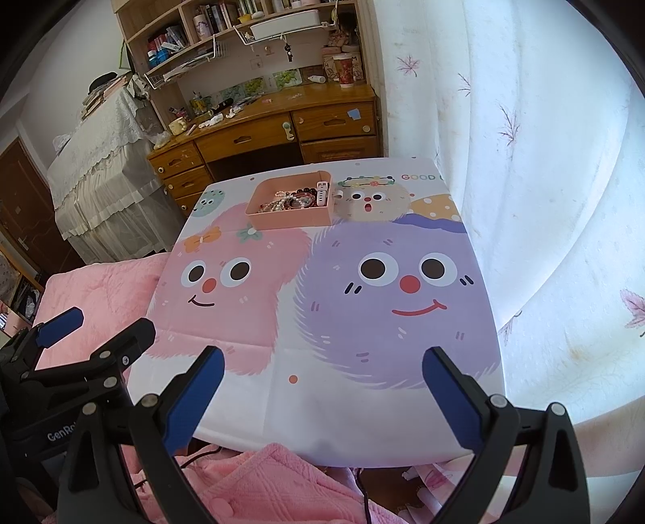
> Can you tell if point x=334, y=107 is closer to the camera than point x=342, y=146?
yes
> What distance is point x=233, y=248 from the camera at?
0.498m
> Point x=330, y=356 — depth?
0.338m
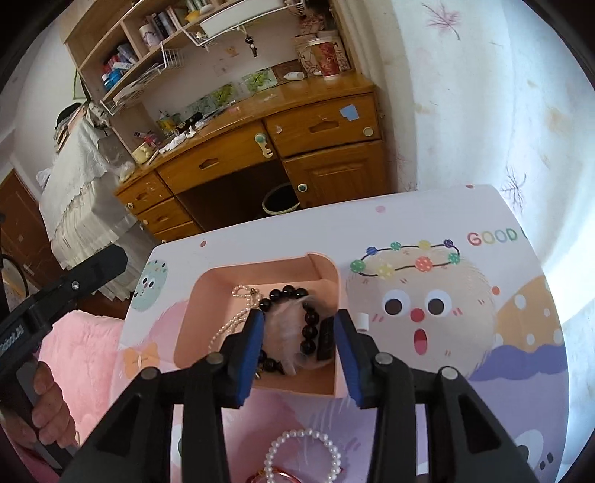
> Can you tell if point x=327, y=161 is closer to the camera than point x=473, y=211?
no
> What distance is point x=368, y=306 from the camera at?
0.222m
> Point x=375, y=102 — depth?
0.518m
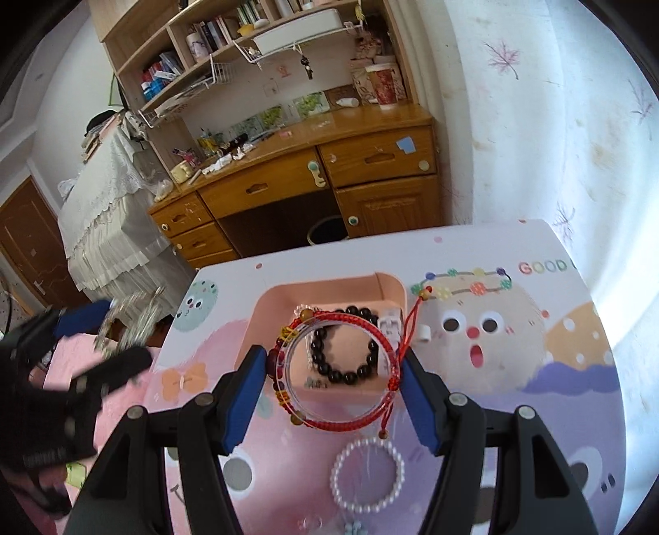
> Can you tell if point x=186, y=314 is closer to the camera than point x=276, y=325?
no
> What distance is point x=191, y=96 from the camera at?
0.684m
> Point x=200, y=451 — depth?
0.050m
